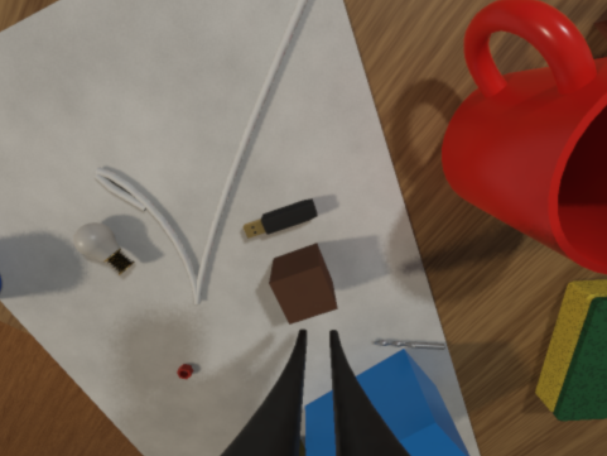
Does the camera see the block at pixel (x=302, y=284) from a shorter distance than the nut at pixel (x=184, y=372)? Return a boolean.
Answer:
True
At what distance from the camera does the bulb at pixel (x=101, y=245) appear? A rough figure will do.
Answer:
~18 centimeters
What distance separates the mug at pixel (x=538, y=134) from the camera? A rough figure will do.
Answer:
~11 centimeters
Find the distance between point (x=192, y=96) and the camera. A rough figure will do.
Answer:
~16 centimeters
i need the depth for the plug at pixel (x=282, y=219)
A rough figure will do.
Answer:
~17 centimeters
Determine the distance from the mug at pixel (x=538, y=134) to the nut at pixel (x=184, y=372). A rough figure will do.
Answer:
~26 centimeters
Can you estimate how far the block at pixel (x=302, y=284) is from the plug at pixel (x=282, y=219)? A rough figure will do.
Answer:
~4 centimeters
